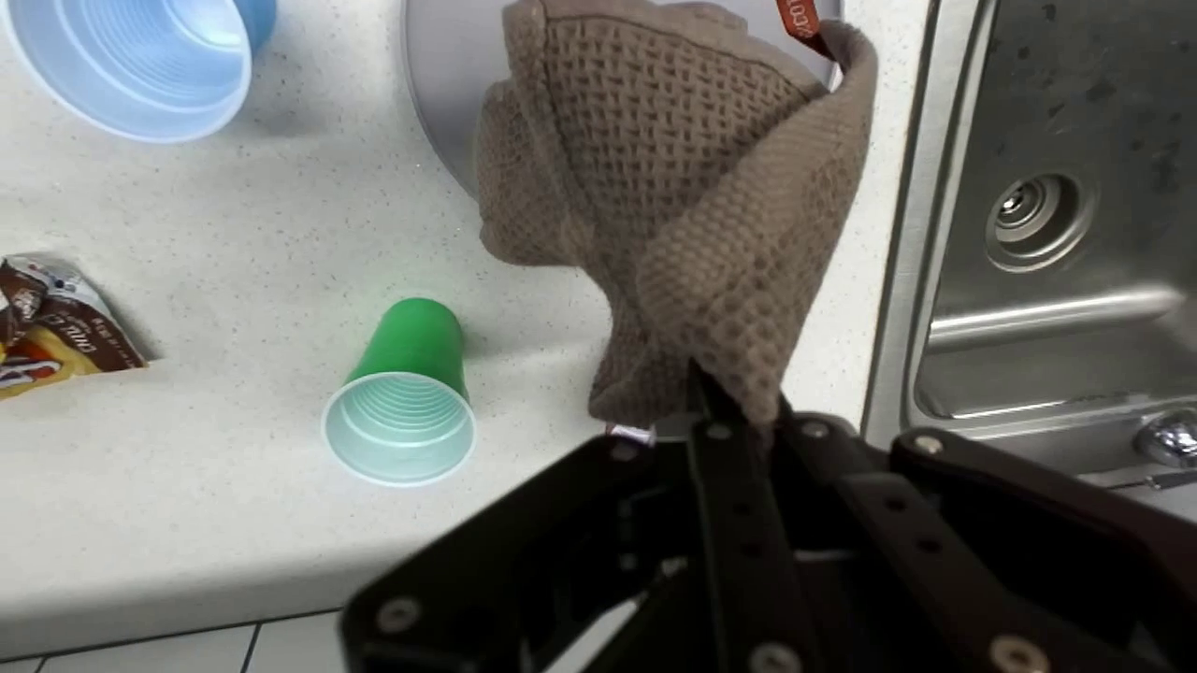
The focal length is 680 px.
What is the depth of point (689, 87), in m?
0.152
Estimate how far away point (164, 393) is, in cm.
51.7
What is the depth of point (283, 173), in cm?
43.9
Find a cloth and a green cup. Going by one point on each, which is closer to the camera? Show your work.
Cloth: pixel (670, 146), depth ≈ 15.2 cm
Green cup: pixel (396, 423), depth ≈ 46.6 cm
Comparison: 15.2 < 46.6
Closer: cloth
